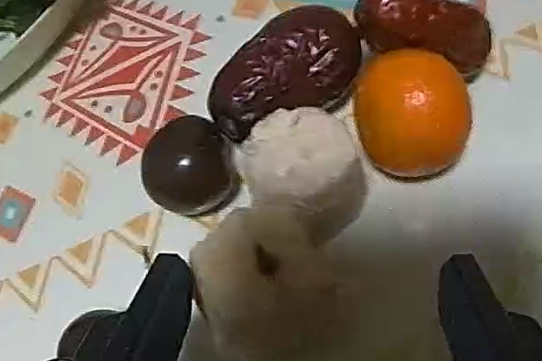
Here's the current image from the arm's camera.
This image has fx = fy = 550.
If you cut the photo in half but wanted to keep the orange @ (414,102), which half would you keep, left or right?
right
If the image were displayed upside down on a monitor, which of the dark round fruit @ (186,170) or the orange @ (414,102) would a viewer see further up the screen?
the dark round fruit
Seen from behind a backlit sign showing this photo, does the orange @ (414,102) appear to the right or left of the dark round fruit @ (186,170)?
left
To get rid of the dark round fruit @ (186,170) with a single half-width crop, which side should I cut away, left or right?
left
